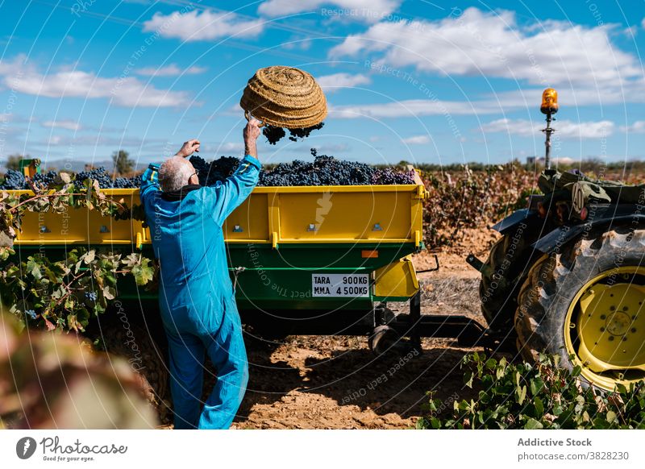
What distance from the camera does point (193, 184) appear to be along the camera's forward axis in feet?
14.2

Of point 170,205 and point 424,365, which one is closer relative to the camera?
point 170,205

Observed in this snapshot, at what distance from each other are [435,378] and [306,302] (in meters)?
1.46

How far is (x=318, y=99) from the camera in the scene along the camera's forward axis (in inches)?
202

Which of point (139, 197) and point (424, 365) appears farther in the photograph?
point (424, 365)

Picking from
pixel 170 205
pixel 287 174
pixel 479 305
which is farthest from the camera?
pixel 479 305

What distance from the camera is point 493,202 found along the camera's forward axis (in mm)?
12742

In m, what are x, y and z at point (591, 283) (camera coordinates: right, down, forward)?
(1.95, 0.35, 4.49)

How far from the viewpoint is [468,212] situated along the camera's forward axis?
39.7 ft

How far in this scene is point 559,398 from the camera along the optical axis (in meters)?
4.19

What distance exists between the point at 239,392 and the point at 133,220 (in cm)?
154

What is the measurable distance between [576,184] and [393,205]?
1.36 metres

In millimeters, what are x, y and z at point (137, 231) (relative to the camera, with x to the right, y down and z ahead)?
(-1418, -22, 4758)

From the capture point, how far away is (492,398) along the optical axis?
4195 millimetres

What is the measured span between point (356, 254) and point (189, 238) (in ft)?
4.13

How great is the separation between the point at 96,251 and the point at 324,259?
179 centimetres

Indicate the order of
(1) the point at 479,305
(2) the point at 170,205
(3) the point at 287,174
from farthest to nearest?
(1) the point at 479,305 > (3) the point at 287,174 > (2) the point at 170,205

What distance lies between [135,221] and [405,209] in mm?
2059

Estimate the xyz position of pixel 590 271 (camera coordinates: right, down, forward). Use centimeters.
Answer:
(191, 26, 442)

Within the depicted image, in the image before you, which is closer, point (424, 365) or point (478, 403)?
point (478, 403)

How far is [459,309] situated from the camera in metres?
7.65

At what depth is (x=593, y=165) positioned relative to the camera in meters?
21.0

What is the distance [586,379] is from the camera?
4.55 metres
